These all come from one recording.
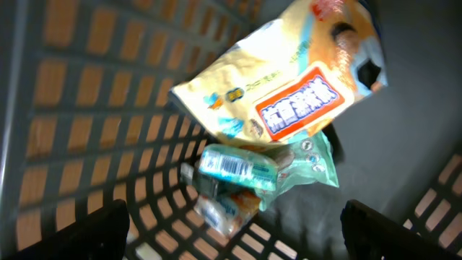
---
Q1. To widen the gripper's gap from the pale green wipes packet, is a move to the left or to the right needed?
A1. Left

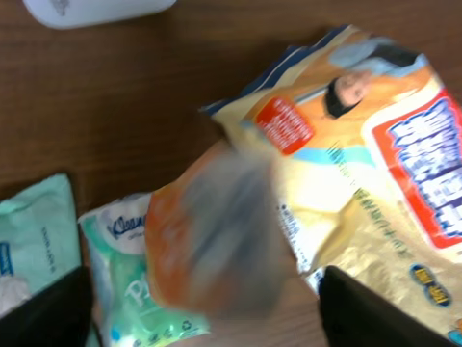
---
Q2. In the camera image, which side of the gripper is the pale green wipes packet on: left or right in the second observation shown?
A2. Left

